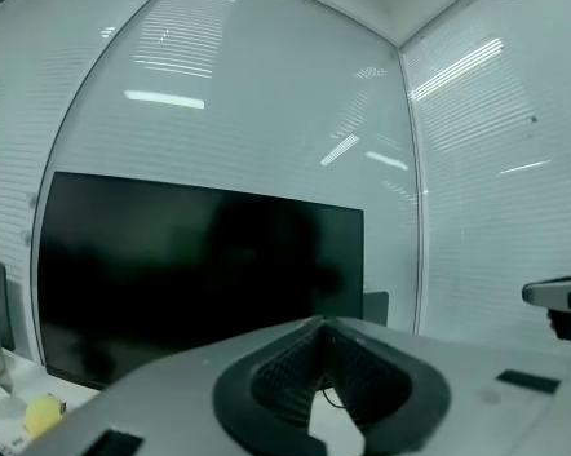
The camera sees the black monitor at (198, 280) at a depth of 29.1 cm.
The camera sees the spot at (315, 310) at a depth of 33.3 cm.
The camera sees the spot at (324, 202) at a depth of 56.5 cm.
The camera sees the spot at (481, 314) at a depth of 40.9 cm.
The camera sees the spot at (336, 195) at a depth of 57.9 cm.
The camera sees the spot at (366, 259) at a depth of 59.5 cm.
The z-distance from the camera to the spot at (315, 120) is 57.9 cm.
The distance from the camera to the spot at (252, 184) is 50.4 cm.
